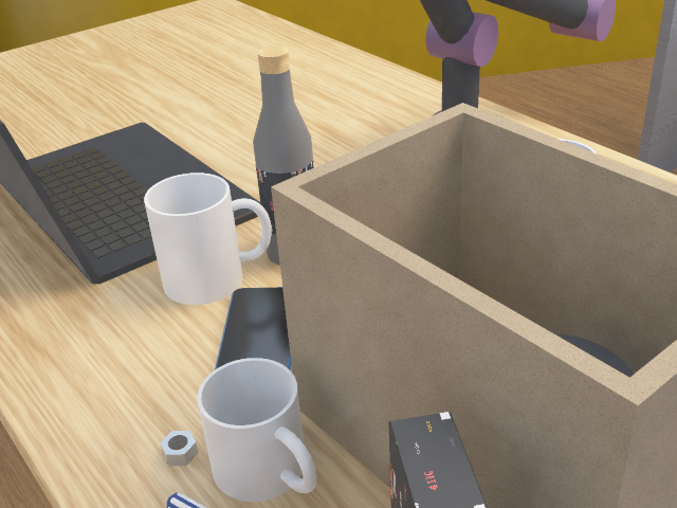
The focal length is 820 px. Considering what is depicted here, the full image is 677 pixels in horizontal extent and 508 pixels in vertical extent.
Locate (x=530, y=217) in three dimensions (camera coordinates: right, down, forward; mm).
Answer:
(155, -30, 661)

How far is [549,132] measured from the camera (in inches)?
44.08

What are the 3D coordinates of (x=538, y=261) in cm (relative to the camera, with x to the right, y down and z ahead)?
(16.5, 0.7, 67.4)

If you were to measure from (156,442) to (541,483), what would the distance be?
1.129ft

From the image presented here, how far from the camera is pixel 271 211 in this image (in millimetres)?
854

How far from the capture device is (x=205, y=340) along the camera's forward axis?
0.794m

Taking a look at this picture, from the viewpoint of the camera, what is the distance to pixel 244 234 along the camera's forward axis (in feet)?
3.111

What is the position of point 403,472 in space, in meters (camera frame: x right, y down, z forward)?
(0.034, 0.115, 0.430)

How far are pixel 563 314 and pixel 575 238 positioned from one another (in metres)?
0.077

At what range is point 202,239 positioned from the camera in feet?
2.625

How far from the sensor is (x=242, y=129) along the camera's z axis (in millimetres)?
1182

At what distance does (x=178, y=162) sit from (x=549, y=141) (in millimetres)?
593

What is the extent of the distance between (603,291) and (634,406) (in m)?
0.250

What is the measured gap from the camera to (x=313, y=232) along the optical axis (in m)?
0.566

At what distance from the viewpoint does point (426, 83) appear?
4.217 ft

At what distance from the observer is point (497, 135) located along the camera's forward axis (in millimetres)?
653
